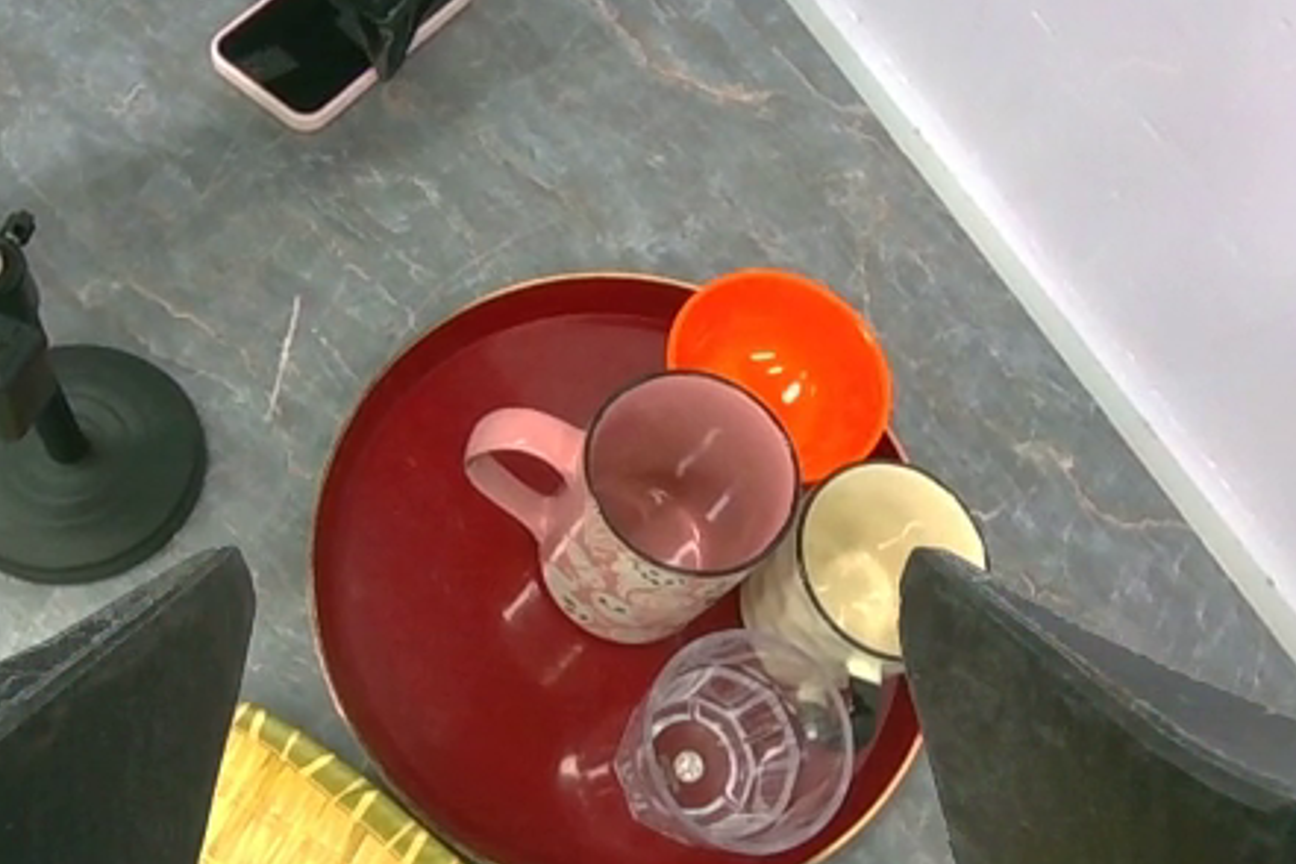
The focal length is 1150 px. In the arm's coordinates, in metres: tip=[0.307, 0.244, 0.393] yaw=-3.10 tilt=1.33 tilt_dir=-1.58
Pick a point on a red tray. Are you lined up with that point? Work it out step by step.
Red tray: at (486, 706)
Where the gripper would land if it went straight down: (390, 857)
Error right in the picture ≈ 0.039 m
Error up in the picture ≈ 0.066 m
Picture right, in the arm's axes = (cos(yaw), sin(yaw)) = (cos(-3.10), sin(-3.10)) = (-0.999, -0.042)
Picture up, in the arm's axes = (-sin(yaw), cos(yaw)) = (0.042, -0.999)
Move = error right × picture right + error up × picture up = 0.039 × (-0.999, -0.042) + 0.066 × (0.042, -0.999) = (-0.036, -0.068) m
Target = tip + move = (0.307, 0.244) + (-0.036, -0.068) = (0.271, 0.176) m
Distance to move = √((-0.036)² + (-0.068)²) = 0.077 m
Lined up (within 0.02 m)? 0.077 ≥ 0.02, so no
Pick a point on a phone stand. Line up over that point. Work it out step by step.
Phone stand: at (74, 448)
Where the gripper would land if it went straight down: (390, 857)
Error right in the picture ≈ -0.146 m
Error up in the picture ≈ 0.163 m
Picture right, in the arm's axes = (cos(yaw), sin(yaw)) = (cos(-3.10), sin(-3.10)) = (-0.999, -0.042)
Picture up, in the arm's axes = (-sin(yaw), cos(yaw)) = (0.042, -0.999)
Move = error right × picture right + error up × picture up = -0.146 × (-0.999, -0.042) + 0.163 × (0.042, -0.999) = (0.153, -0.157) m
Target = tip + move = (0.307, 0.244) + (0.153, -0.157) = (0.460, 0.087) m
Distance to move = √(0.153² + (-0.157)²) = 0.219 m
Lined up before the move (within 0.02 m)? 0.219 ≥ 0.02, so no
